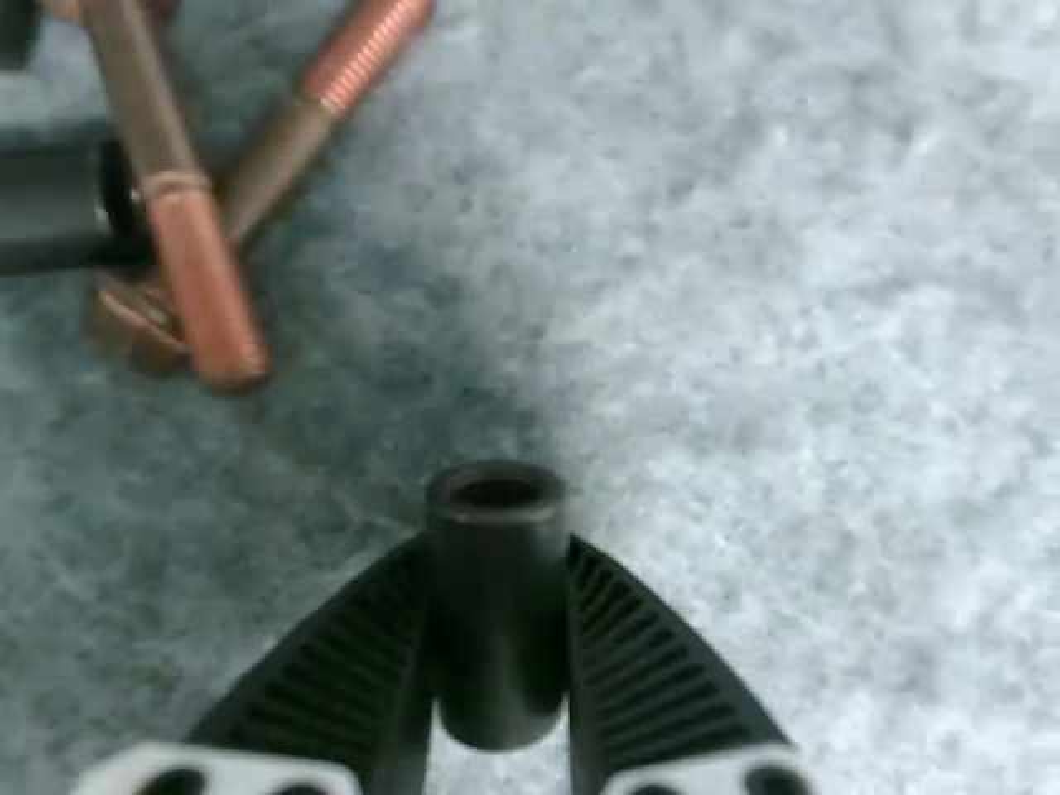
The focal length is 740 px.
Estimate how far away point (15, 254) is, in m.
0.10
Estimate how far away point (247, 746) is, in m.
0.08
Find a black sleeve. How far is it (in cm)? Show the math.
Pixel: (494, 638)
Edges: (497, 461), (497, 751)
Span in pixels = 751 - 461 = 290 px
Real span ≈ 4.0 cm
Distance from the camera = focal length * real span / span in pixels = 740 * 4.0 / 290 = 10.2 cm
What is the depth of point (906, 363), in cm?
13.1
